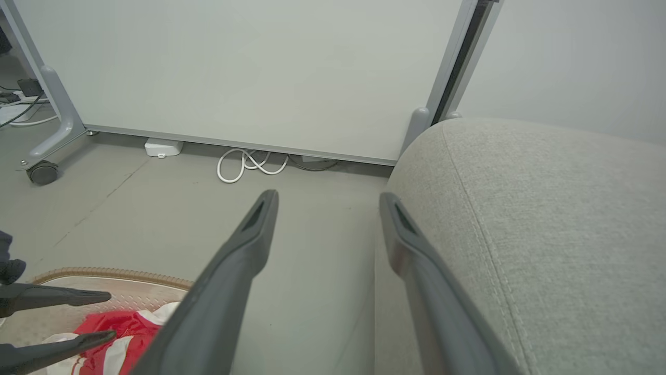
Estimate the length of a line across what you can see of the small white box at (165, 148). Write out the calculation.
True span ≈ 10.0 cm
Edges: (144, 146), (180, 150)
Span in pixels = √((180 - 144)² + (150 - 146)²) = 36 px
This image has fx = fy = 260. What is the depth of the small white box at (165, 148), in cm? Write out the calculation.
Distance = focal length · true span / span in pixels = 260 · 10.0 / 36 = 72.2 cm
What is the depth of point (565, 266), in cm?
15.9
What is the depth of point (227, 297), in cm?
6.6
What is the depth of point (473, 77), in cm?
54.9
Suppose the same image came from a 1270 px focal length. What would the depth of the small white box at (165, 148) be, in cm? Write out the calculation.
Distance = focal length · true span / span in pixels = 1270 · 10.0 / 36 = 352.8 cm
